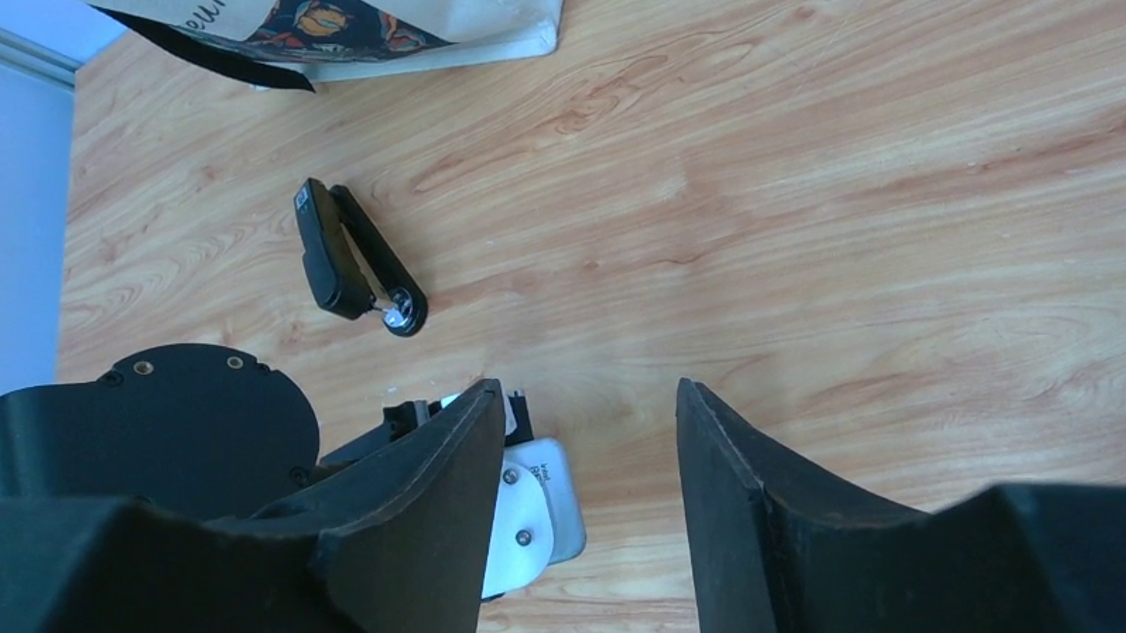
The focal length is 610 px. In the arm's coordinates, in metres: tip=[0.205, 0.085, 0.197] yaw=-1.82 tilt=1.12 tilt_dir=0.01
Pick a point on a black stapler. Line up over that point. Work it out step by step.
Black stapler: pixel (331, 214)
Spot straight below the gripper: (751, 414)
Error right in the picture ≈ -0.288 m
Error up in the picture ≈ 0.150 m
Picture right, in the arm's axes = (cos(yaw), sin(yaw)) = (cos(-1.82), sin(-1.82)) = (-0.247, -0.969)
Picture up, in the arm's axes = (-sin(yaw), cos(yaw)) = (0.969, -0.247)
Move = error right · picture right + error up · picture up = -0.288 · (-0.247, -0.969) + 0.150 · (0.969, -0.247) = (0.216, 0.242) m
Goal = tip + move = (0.205, 0.085) + (0.216, 0.242) = (0.421, 0.327) m
Length of the move = √(0.216² + 0.242²) = 0.324 m
Lined up before the move (within 0.02 m)? 0.324 ≥ 0.02, so no
